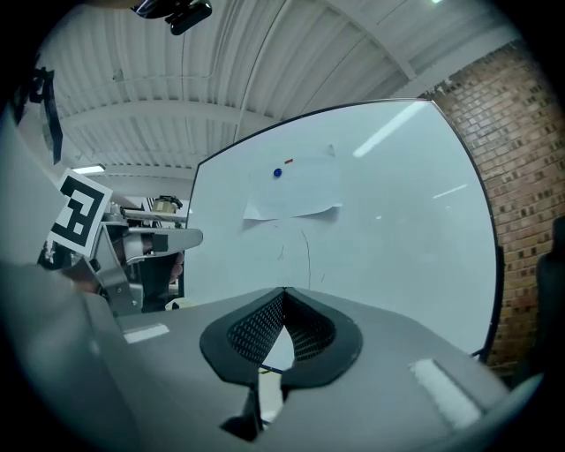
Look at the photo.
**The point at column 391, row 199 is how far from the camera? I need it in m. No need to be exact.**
The depth is 0.26 metres.

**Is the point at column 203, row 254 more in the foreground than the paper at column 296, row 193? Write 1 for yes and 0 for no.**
0

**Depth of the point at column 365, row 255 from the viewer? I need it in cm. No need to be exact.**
Roughly 27 centimetres.

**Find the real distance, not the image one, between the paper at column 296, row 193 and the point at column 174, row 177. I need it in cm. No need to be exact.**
Somewhere around 304 centimetres.

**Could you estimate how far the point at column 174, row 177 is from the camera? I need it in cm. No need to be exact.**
Approximately 222 centimetres.

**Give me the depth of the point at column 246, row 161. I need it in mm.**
About 483 millimetres.

